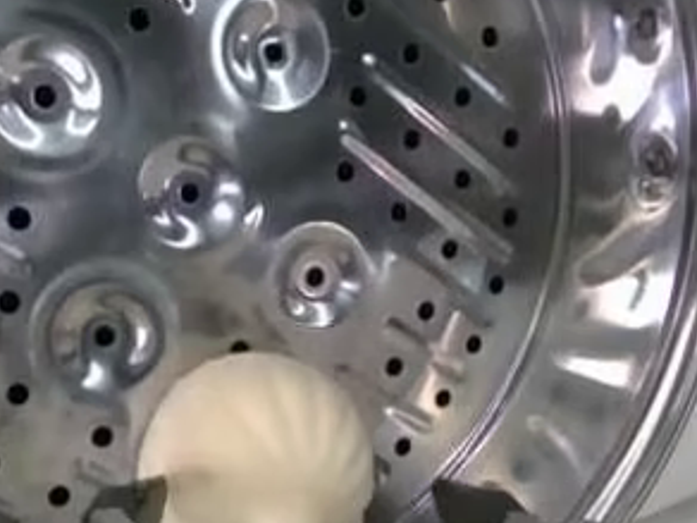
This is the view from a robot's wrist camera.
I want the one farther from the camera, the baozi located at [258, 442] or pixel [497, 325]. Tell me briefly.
Pixel [497, 325], it's more distant.

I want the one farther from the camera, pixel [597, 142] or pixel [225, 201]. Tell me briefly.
Pixel [597, 142], it's more distant.

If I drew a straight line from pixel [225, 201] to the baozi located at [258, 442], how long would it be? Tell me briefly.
About 7.7 centimetres apart.

